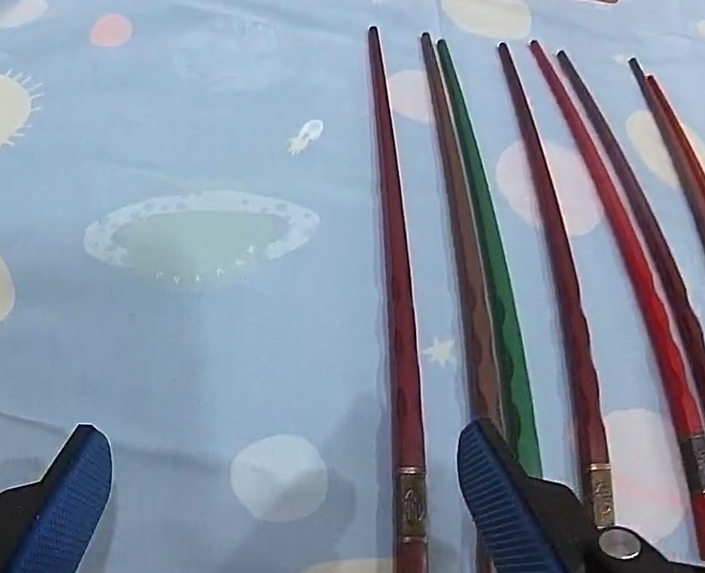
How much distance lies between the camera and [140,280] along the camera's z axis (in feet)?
0.559

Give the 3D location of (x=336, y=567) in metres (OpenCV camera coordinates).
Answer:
(-0.002, 0.069, 0.134)

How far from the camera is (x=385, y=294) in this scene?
0.589 ft

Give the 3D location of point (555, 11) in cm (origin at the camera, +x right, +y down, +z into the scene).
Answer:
(12.1, -15.4, 29.7)

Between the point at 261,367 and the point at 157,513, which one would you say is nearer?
the point at 157,513

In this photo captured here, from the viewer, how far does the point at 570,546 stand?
0.078 m

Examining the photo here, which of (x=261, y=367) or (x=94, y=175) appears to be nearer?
(x=261, y=367)

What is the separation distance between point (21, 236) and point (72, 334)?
44 mm

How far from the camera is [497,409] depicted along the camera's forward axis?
0.161 meters

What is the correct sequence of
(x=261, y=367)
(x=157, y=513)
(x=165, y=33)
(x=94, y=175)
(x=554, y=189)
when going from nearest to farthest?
(x=157, y=513) → (x=261, y=367) → (x=94, y=175) → (x=554, y=189) → (x=165, y=33)

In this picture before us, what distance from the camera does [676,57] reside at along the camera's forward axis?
29.5 centimetres

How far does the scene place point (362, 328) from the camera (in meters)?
0.172

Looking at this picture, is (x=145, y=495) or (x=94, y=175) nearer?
(x=145, y=495)

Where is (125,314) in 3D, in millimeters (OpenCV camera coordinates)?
(-66, 9, 163)

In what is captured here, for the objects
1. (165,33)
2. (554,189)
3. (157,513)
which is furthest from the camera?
(165,33)

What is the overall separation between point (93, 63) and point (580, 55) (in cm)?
23.8

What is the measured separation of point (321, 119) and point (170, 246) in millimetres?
80

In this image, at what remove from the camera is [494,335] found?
6.90 inches

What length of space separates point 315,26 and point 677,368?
21.0 cm

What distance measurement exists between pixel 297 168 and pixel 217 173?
1.11 inches

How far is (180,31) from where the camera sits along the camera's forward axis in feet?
0.796

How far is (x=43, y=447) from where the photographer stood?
13.7 centimetres

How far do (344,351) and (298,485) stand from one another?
1.62 inches
